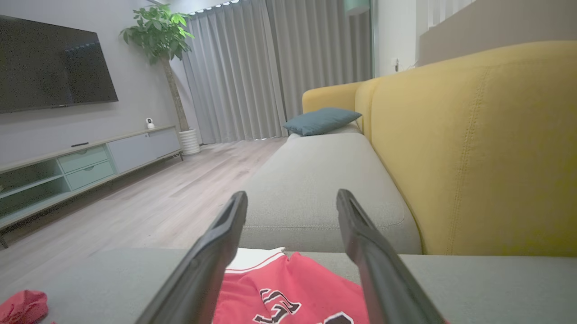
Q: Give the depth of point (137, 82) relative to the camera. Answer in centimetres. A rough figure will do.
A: 281cm
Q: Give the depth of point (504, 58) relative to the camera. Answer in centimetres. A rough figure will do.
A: 35cm
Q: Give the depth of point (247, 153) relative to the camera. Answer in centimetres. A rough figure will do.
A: 297cm
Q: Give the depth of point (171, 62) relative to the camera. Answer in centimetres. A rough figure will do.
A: 337cm
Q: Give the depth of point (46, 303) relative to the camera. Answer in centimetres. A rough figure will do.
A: 34cm
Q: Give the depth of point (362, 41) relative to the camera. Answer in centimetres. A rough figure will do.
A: 308cm
